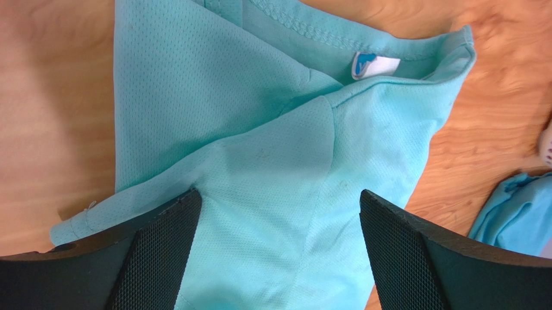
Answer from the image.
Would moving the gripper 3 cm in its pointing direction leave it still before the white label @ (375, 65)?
Yes.

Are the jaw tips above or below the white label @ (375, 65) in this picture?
Below.

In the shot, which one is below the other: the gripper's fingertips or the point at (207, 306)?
The point at (207, 306).

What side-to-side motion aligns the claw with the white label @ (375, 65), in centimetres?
right by 5.3

